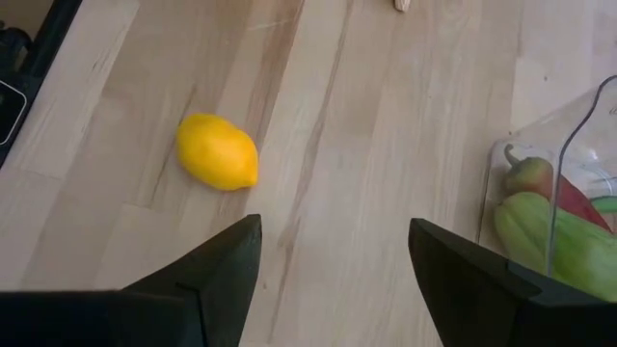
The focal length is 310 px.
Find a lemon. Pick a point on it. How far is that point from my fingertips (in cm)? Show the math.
Where the fingertips would meet: at (340, 228), depth ≈ 10.9 cm
Lemon: at (217, 150), depth ≈ 21.9 cm
Forward = object depth − fingertip depth = 21.9 − 10.9 = 11.0 cm
Right of the fingertips ≈ -7.6 cm
Down from the fingertips ≈ -3.6 cm
Total distance = √(forward² + right² + down²) = √(11.0² + (-7.6)² + (-3.6)²) = 13.8 cm
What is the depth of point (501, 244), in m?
0.29
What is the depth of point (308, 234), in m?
0.27
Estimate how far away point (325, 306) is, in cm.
25.8
